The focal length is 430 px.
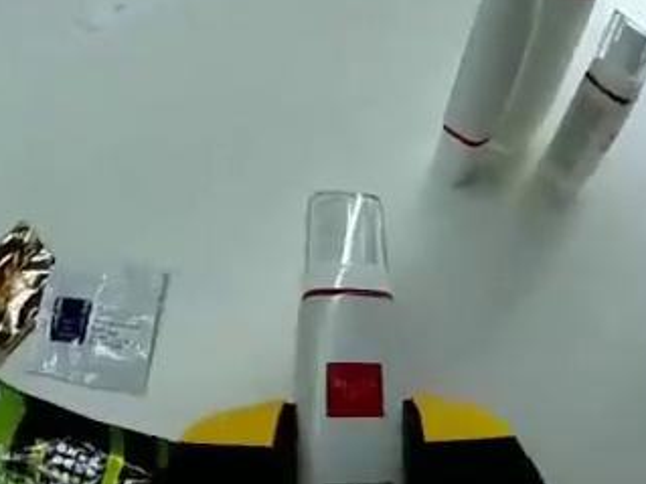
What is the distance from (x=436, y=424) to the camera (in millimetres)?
91

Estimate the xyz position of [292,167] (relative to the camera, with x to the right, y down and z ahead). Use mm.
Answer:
(-17, -43, 241)

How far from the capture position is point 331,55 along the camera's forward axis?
0.313 meters

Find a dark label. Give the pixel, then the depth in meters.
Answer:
(71,320), 0.177 meters

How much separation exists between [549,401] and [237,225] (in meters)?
0.176

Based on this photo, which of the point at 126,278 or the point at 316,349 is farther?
the point at 126,278

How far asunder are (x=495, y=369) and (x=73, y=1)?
1.772ft

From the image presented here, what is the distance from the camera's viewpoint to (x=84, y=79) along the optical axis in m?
0.286

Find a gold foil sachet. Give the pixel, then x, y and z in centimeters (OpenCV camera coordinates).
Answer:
(3, 290), at (-17.0, 3.0, 18.0)

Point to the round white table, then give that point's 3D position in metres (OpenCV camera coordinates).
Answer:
[173,67], at (-0.116, -0.132, 0.295)

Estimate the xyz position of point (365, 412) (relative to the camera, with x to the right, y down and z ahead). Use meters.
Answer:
(0.010, 0.042, 0.101)

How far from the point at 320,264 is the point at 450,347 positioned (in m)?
0.091

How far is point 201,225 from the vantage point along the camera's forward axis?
215 mm

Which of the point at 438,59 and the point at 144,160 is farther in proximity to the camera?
the point at 438,59

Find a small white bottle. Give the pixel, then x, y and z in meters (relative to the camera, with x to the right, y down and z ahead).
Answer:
(594, 110), at (0.141, -0.065, 0.182)

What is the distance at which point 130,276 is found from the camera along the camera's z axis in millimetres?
194

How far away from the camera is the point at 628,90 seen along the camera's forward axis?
0.536 feet

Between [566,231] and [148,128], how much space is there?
10.57 inches

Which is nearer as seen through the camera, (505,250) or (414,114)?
(505,250)

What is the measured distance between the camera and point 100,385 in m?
0.163

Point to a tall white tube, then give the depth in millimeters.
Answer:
(491, 29), 159 millimeters

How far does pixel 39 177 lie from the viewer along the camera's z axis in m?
0.227

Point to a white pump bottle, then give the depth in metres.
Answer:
(345, 391), 0.103 metres
